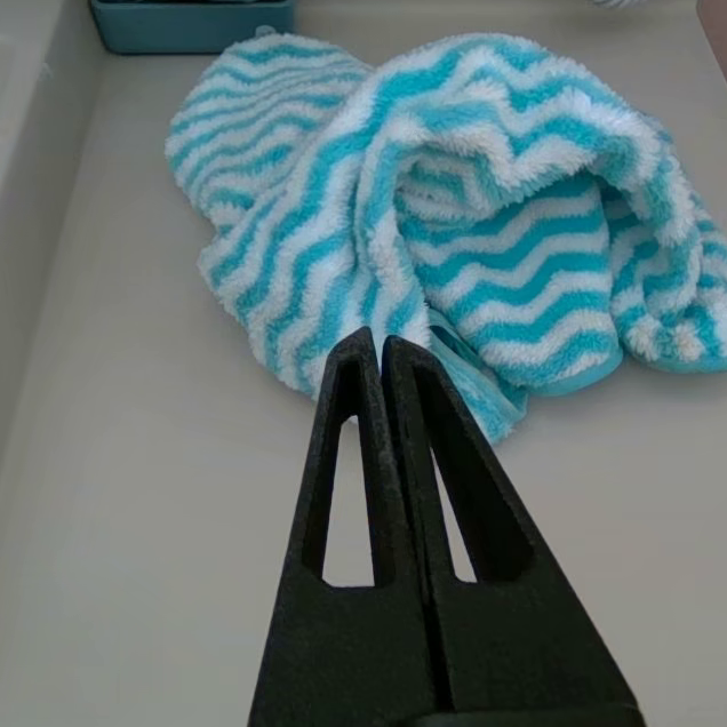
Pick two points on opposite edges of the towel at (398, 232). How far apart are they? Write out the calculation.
True size ≈ 18.3 cm
Edges: (211, 289), (674, 149)
Size in the image = √((674 - 211)² + (289 - 149)²) = 484 px
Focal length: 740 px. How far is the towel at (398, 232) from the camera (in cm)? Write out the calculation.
Distance = focal length × true size / size in the image = 740 × 18.3 / 484 = 28.0 cm
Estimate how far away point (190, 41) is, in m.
0.41
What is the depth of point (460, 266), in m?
0.29
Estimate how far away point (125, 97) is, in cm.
40.6
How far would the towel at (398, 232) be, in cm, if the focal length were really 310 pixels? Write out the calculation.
Distance = focal length × true size / size in the image = 310 × 18.3 / 484 = 11.7 cm
